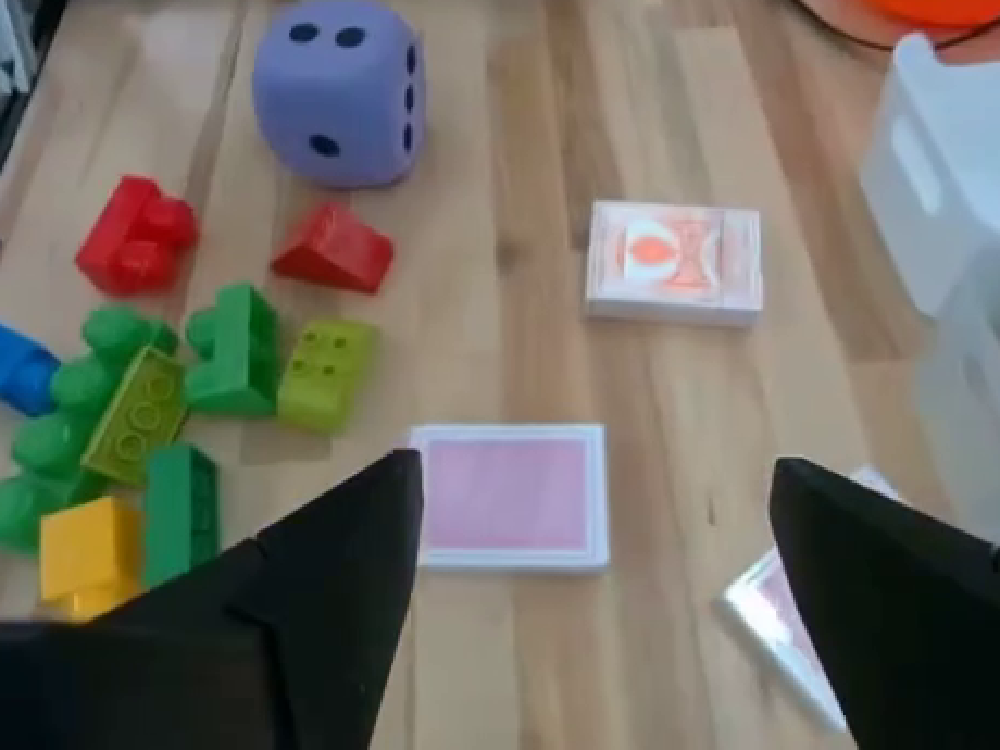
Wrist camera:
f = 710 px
Which word, right or left, makes 'the yellow brick at (90, 533) is not to the ___ of the gripper' false from the camera's view?
Left
I want to add a text label beside the yellow brick at (90, 533) on its side facing the gripper. Should it go to the left or right of the yellow brick at (90, 533)?
Right
